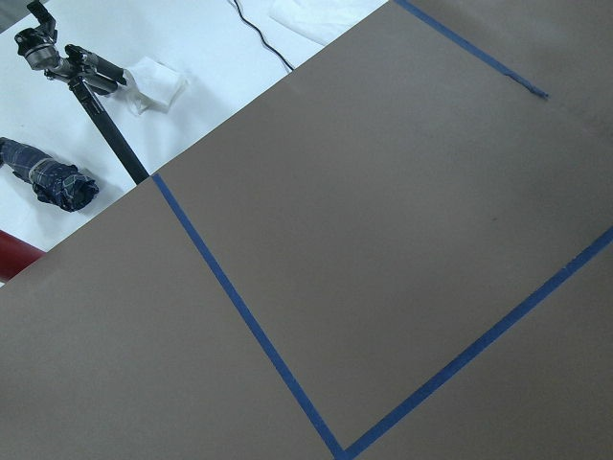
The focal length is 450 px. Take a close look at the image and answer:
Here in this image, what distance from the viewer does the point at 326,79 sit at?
570mm

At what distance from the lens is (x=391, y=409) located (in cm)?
40.1

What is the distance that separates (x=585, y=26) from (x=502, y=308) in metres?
0.357

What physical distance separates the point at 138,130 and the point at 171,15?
26.3 cm

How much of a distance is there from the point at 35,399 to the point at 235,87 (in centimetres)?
52.5

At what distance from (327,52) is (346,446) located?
0.469 metres

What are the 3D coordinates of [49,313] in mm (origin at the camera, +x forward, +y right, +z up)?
(521, -302, -95)

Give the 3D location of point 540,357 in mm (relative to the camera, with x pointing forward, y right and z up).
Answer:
(391, 205, -110)

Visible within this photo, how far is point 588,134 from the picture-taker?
1.517ft

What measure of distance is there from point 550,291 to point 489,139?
17.5cm

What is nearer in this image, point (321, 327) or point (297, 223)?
point (321, 327)

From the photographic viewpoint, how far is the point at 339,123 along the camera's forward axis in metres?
0.538

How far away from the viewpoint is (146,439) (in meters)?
0.439

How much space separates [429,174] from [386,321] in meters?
0.168

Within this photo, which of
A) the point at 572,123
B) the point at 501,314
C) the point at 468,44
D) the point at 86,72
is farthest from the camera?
the point at 86,72

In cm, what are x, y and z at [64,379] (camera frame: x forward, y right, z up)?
(48.4, -26.4, -15.9)

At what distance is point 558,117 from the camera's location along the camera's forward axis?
478 millimetres

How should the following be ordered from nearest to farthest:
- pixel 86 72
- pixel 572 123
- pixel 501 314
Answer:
pixel 501 314
pixel 572 123
pixel 86 72

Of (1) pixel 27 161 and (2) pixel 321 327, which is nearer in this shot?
(2) pixel 321 327

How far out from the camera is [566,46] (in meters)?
0.511

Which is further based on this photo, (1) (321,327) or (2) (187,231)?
(2) (187,231)

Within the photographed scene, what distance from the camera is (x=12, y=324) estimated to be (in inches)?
20.73

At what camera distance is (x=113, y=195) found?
0.722 metres
